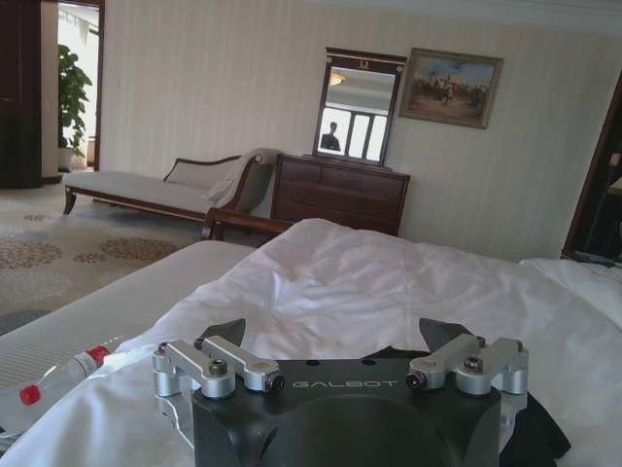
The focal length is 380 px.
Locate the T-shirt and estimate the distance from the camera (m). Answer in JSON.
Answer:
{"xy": [529, 434], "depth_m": 0.504}

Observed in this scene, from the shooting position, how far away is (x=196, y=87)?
3.74m

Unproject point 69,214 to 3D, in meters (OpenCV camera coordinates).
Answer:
(-2.207, -0.227, 3.464)

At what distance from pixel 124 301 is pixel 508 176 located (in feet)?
11.09

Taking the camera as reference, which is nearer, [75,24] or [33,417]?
[33,417]

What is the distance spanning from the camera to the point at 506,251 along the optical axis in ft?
11.75

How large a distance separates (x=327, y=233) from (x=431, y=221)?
2.30 meters

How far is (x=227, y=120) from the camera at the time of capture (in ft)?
12.33

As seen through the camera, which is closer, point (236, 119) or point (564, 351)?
point (564, 351)

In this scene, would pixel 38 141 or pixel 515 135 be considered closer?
pixel 515 135

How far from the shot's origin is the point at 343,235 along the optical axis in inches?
63.66

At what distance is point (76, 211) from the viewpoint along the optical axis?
140.36 inches

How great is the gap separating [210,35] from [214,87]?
1.528 ft

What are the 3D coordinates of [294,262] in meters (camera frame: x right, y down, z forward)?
(-0.051, 0.069, 1.153)

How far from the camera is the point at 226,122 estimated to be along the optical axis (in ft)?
12.35

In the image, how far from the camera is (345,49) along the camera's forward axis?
3451 millimetres

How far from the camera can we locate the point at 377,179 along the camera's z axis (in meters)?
3.20

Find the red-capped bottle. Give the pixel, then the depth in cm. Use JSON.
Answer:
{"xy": [58, 376], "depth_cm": 69.8}

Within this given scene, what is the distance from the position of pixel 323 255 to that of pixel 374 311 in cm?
44.1
